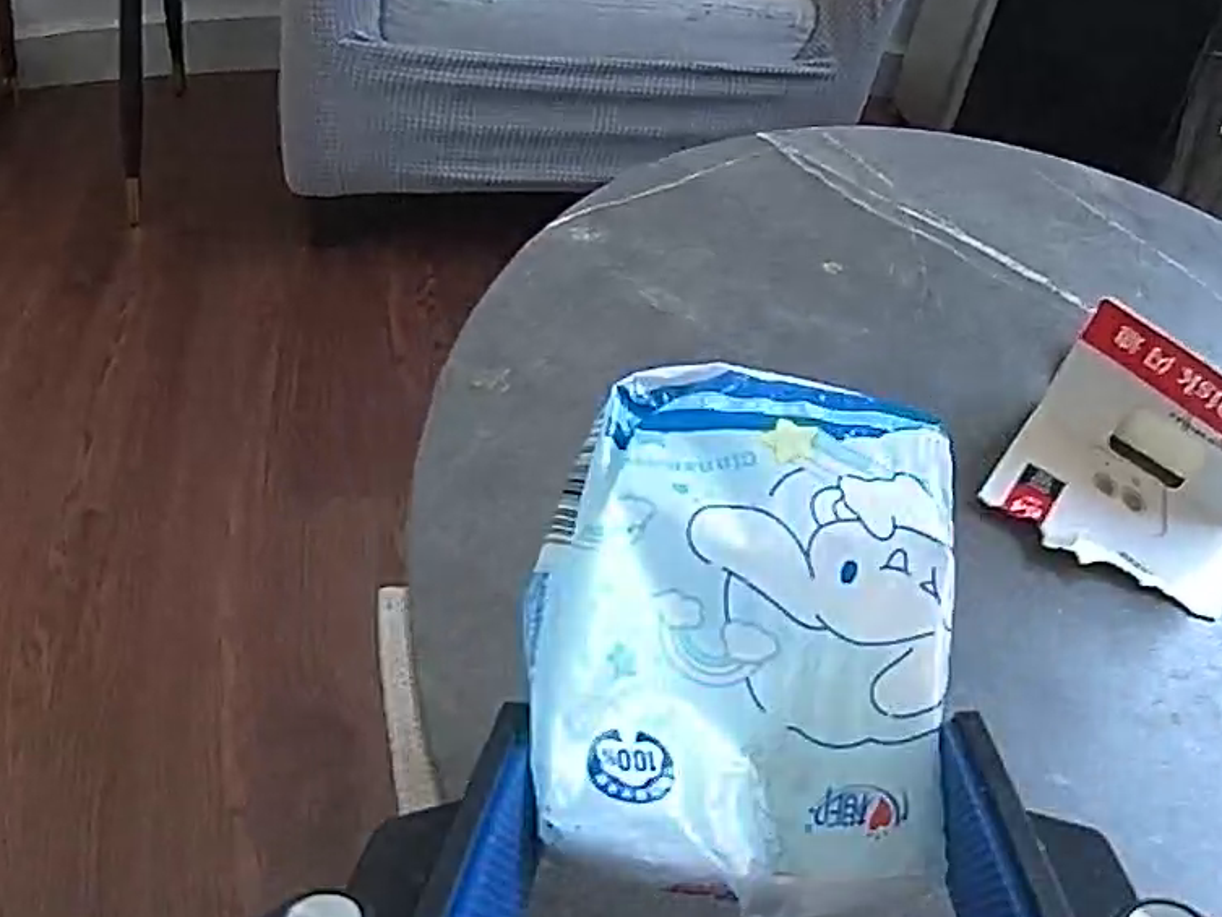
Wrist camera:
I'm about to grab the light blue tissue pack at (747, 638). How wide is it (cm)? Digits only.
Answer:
5
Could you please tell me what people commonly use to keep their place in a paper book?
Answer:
A bookmark
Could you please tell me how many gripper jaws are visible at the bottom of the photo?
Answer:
Two
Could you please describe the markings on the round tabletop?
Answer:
White, marble-like veins on grey
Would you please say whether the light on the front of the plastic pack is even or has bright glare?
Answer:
It has bright glare
